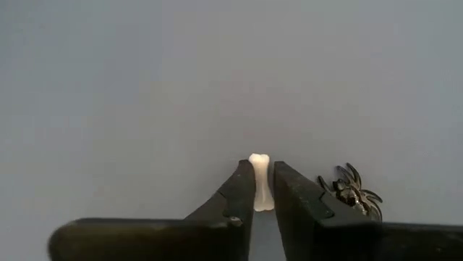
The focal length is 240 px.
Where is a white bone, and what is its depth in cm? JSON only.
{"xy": [264, 204], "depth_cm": 9.3}
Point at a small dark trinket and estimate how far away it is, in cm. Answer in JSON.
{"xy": [360, 199], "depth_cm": 9.1}
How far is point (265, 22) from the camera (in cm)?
11.2
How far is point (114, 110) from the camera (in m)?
0.105
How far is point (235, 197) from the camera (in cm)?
7.0
